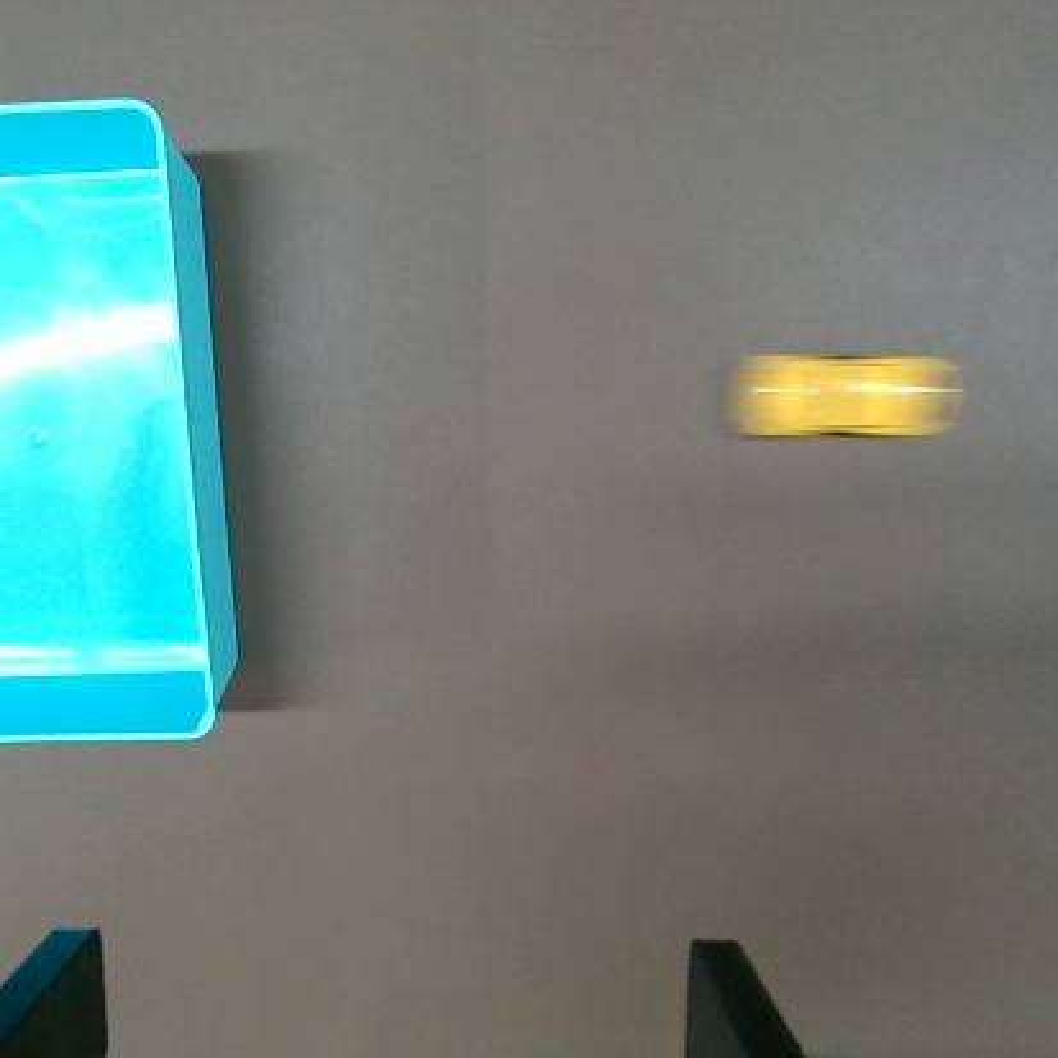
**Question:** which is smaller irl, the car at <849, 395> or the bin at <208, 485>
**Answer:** the car

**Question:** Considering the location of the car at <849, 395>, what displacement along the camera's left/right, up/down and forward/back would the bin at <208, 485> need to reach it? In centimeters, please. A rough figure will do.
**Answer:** right 38 cm / up 6 cm / forward 3 cm

